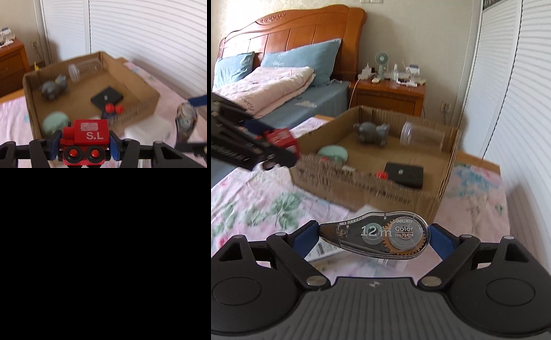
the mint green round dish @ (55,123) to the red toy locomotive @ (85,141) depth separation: 137 millimeters
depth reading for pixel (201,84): 441 millimeters
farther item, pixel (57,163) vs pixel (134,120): pixel (134,120)
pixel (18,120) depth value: 302 millimeters
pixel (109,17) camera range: 645 millimeters
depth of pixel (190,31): 400 millimeters
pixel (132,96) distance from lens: 359 millimeters
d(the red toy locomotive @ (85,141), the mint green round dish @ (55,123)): 160 millimeters
